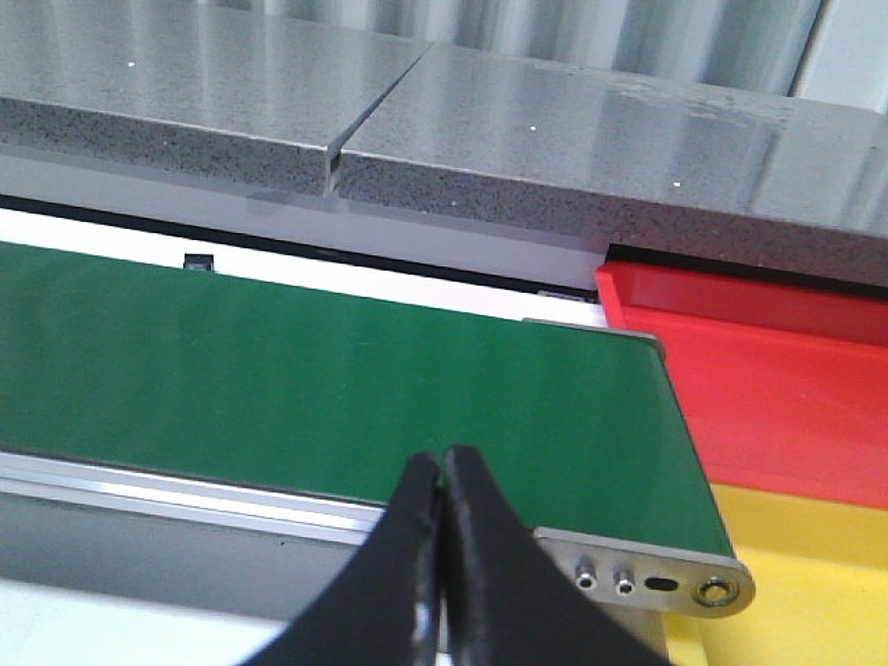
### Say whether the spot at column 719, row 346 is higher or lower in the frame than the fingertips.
Higher.

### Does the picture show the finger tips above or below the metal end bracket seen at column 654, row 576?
Above.

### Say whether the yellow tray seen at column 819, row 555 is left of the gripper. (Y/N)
N.

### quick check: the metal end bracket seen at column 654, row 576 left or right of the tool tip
Right.

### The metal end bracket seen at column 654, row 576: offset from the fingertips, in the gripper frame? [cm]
Right: 7.2 cm, then down: 10.1 cm, then forward: 9.9 cm.

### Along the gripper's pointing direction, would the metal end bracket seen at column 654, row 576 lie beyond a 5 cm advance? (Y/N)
Y.

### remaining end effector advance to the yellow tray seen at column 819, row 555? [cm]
17.9 cm.

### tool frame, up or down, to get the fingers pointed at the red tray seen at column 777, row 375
Down.

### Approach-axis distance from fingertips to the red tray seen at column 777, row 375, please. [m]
0.350 m.

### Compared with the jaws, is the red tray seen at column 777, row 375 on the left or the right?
Right.

